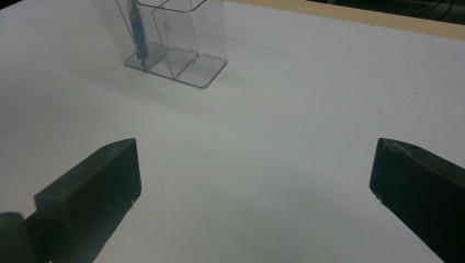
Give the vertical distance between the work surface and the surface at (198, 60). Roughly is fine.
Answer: 34 mm
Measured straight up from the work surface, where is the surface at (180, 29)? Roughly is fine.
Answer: 68 mm
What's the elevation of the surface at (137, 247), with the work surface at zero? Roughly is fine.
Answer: 0 mm
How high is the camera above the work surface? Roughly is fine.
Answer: 176 mm
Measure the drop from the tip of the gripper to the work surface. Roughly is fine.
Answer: 84 mm
